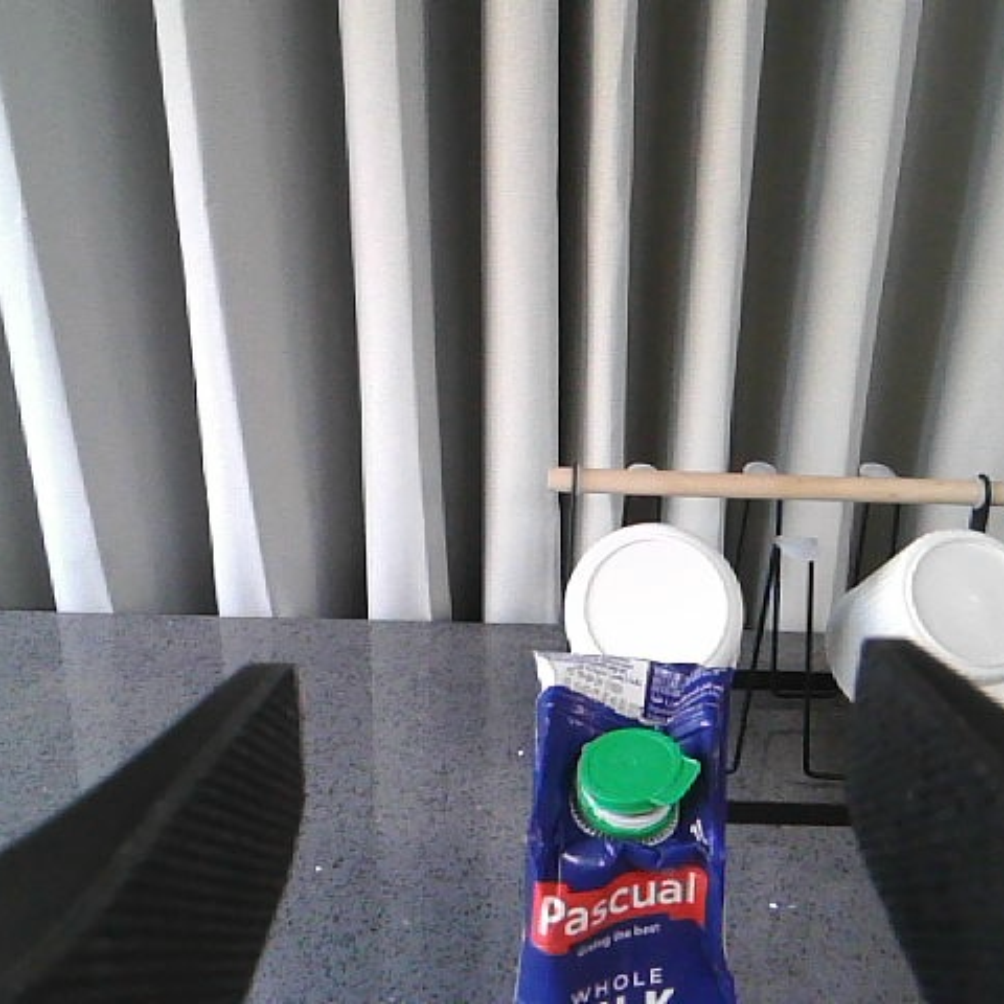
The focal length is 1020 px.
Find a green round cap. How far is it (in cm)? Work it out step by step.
Position in the image: (634, 772)
Endpoints: (581, 798), (679, 749)
Apparent span = √((679 - 581)² + (798 - 749)²) = 110 px
True span ≈ 3.1 cm
Depth = focal length · true span / apparent span = 1020 · 3.1 / 110 = 28.7 cm
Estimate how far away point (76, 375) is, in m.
0.660
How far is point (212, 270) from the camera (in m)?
0.623
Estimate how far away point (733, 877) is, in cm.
52.2
